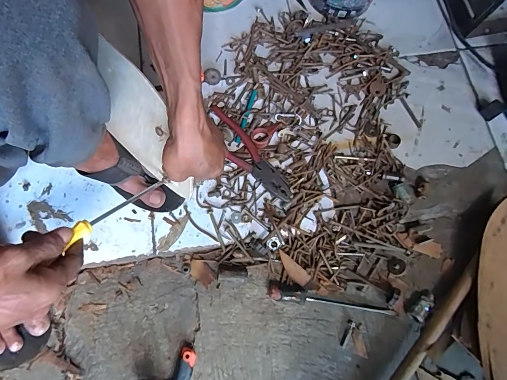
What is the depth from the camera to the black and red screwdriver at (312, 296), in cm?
50.8
